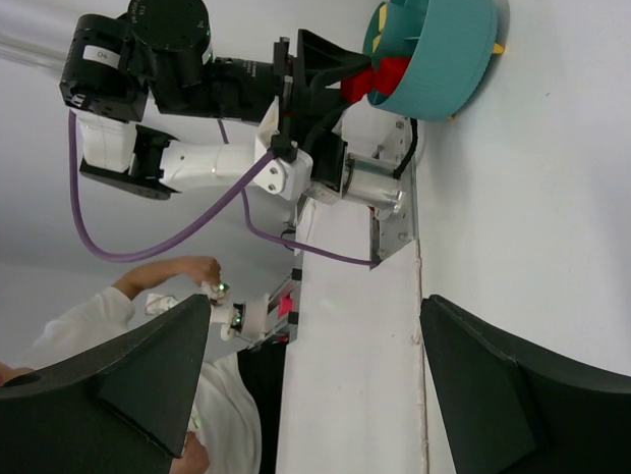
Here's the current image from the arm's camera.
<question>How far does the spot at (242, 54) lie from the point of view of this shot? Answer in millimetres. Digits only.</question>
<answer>822</answer>
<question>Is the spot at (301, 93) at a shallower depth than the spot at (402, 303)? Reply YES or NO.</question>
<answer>YES.</answer>
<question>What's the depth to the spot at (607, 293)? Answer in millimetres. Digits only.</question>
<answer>253</answer>
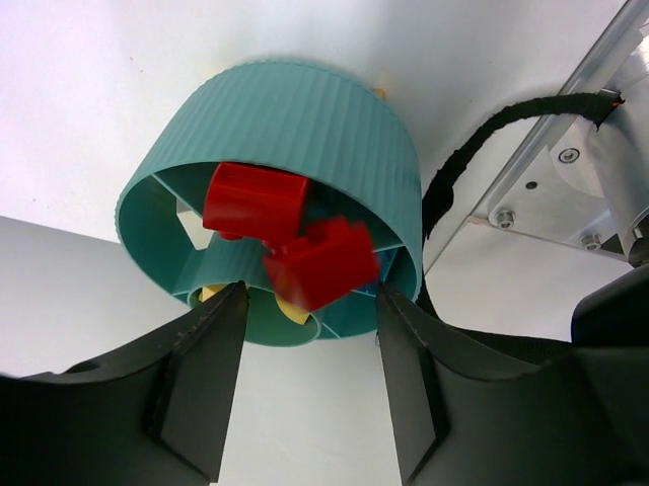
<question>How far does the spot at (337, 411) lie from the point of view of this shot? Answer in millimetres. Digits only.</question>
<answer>421</answer>
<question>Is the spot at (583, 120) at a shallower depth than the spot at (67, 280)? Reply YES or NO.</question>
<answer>YES.</answer>
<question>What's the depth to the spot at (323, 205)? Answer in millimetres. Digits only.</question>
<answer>172</answer>
